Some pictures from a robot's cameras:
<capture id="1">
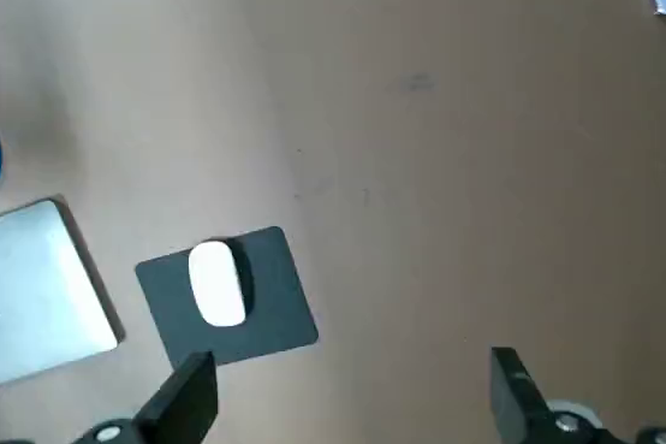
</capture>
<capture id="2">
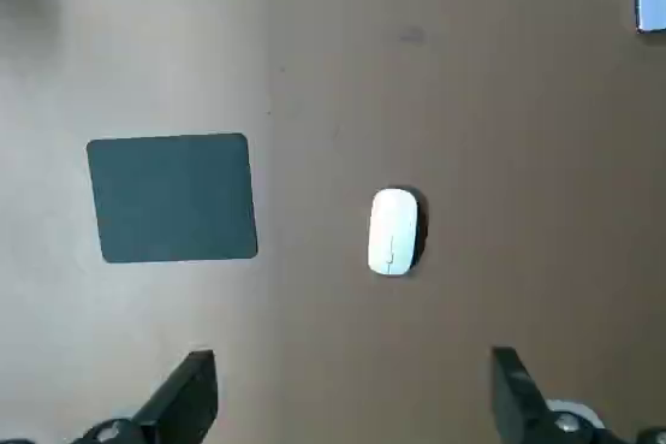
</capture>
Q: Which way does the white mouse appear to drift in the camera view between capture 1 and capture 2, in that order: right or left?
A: right
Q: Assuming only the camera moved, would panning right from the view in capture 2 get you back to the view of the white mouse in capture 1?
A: yes
